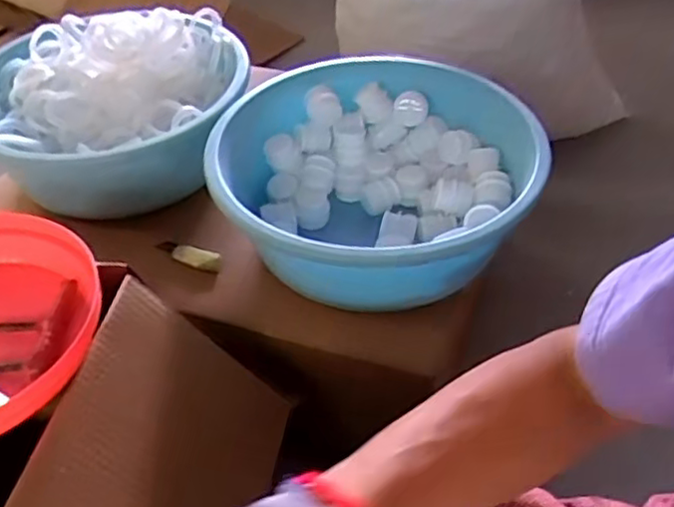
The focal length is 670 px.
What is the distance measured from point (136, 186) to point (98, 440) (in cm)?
38.4

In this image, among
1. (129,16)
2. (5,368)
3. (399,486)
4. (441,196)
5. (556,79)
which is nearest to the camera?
(399,486)

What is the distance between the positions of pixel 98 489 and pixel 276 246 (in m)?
0.262

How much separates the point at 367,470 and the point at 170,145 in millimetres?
553

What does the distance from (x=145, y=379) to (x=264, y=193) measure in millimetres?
354

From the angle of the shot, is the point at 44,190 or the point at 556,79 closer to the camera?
the point at 44,190

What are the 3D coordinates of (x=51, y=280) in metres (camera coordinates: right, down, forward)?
(-0.255, 0.025, 0.599)

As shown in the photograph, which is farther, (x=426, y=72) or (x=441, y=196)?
(x=426, y=72)

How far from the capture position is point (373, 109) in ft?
3.123

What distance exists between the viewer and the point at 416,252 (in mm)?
626

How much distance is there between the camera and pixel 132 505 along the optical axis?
540 mm

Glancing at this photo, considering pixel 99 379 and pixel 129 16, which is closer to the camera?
pixel 99 379

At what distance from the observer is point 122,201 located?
34.16 inches

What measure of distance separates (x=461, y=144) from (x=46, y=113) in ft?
1.768

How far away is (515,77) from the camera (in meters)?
1.388

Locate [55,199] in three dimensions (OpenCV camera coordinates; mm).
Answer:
(-364, -70, 866)

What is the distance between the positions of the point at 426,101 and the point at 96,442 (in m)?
0.634

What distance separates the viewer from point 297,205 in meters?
0.843

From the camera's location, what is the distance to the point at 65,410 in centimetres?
52.3

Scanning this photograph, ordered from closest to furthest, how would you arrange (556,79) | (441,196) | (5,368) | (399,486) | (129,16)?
(399,486) → (5,368) → (441,196) → (129,16) → (556,79)

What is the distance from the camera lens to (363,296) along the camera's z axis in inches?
27.21

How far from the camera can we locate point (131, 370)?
0.576m

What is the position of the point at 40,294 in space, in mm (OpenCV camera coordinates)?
(-260, 36, 587)
